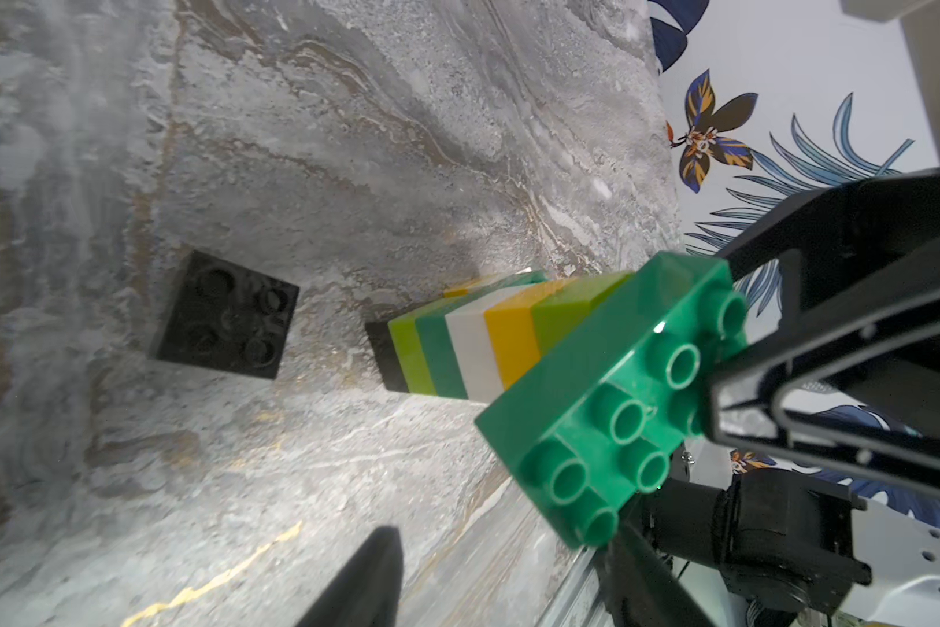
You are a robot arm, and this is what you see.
What's your best estimate of how long the long dark green brick at (614, 396) is? Reply in plain English. Measured along its longest side, the long dark green brick at (614, 396) is about 63 mm.
Looking at the picture, what's the actual width of the long dark green brick at (614, 396)? Reply in plain English. The real-world width of the long dark green brick at (614, 396) is close to 36 mm.
Identify whichever of the long dark green brick at (614, 396) and the loose black lego brick at (223, 315) lies farther from the camera. Reply in plain English. When the long dark green brick at (614, 396) and the loose black lego brick at (223, 315) are compared by camera distance, the farther is the loose black lego brick.
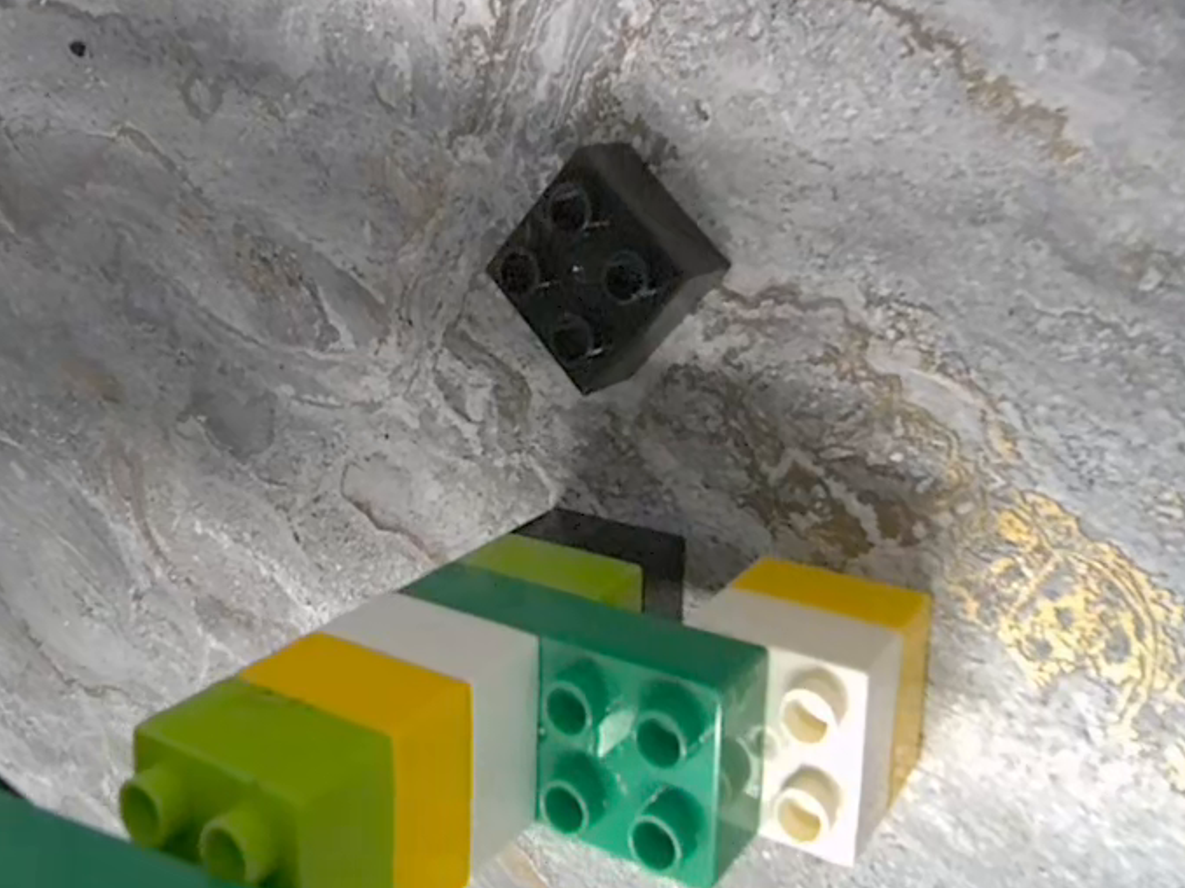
Looking at the picture, what's the actual width of the loose black brick? Reply in plain English. The real-world width of the loose black brick is close to 35 mm.
